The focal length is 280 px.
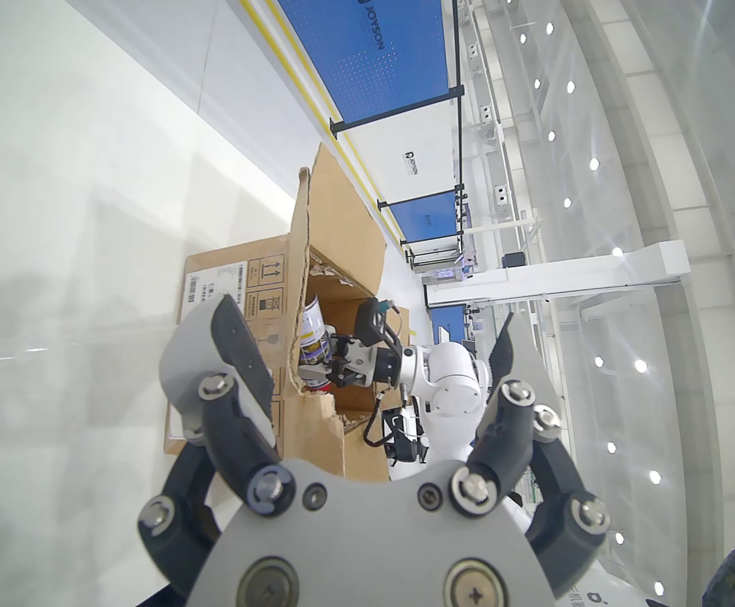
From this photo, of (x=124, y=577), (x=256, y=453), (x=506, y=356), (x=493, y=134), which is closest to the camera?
(x=256, y=453)

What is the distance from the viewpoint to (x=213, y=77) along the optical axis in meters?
1.17

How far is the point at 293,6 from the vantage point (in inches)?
60.17

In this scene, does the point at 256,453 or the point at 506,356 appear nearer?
the point at 256,453

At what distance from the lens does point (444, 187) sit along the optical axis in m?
3.33

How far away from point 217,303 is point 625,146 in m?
6.87

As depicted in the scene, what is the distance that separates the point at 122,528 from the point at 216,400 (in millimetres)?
328

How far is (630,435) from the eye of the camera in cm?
489.1

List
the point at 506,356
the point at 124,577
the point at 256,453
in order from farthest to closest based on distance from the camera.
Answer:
1. the point at 124,577
2. the point at 506,356
3. the point at 256,453

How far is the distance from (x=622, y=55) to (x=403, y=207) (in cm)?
525.3

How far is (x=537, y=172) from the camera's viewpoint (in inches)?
238.35

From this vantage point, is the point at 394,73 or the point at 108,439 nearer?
the point at 108,439

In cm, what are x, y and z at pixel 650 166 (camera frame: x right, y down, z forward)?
(472.0, -233.2, 427.7)

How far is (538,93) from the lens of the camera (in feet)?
19.19

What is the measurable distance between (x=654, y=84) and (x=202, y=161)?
24.448ft

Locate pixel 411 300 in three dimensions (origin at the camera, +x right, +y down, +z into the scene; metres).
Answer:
(0.739, -0.064, 5.386)

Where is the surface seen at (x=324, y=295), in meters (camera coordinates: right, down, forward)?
(-0.097, -0.017, 0.539)

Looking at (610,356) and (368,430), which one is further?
(610,356)

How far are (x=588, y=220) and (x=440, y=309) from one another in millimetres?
3494

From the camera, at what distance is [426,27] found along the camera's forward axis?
1.63 m

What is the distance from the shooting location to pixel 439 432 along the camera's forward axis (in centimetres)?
44.8

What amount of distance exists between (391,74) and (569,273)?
4.54m

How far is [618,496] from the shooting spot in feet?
16.49
